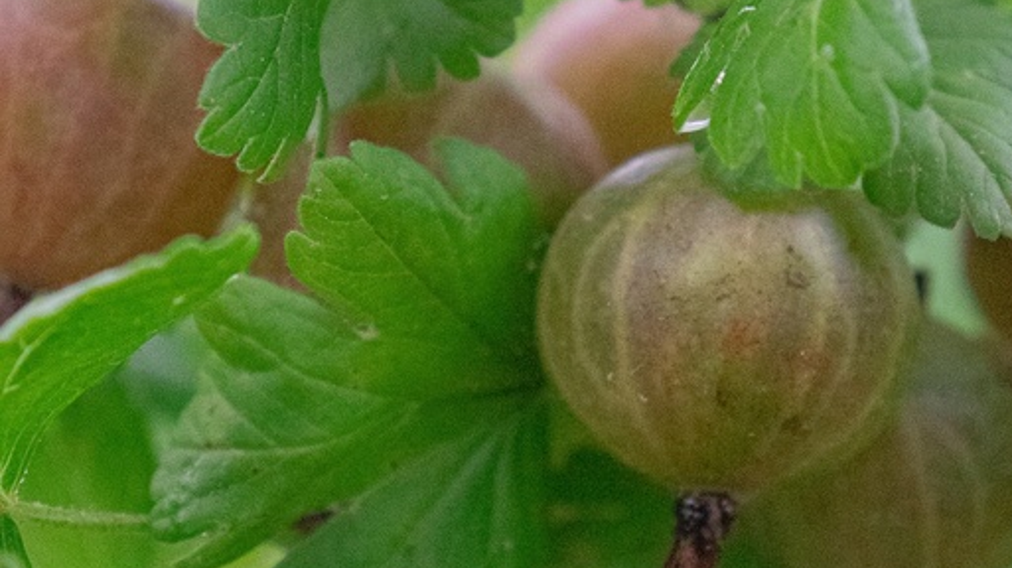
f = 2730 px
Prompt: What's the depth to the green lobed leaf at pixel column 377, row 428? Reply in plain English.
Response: Roughly 15.8 centimetres from the viewpoint.

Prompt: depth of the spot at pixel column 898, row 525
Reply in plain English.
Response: I'd say 16.4 centimetres.

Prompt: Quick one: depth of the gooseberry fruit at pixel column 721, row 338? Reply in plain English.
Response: 14.5 centimetres or so.

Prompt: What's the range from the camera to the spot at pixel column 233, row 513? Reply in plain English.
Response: Looks like 15.4 centimetres.

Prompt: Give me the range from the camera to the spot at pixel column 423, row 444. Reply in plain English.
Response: I'd say 16.0 centimetres.

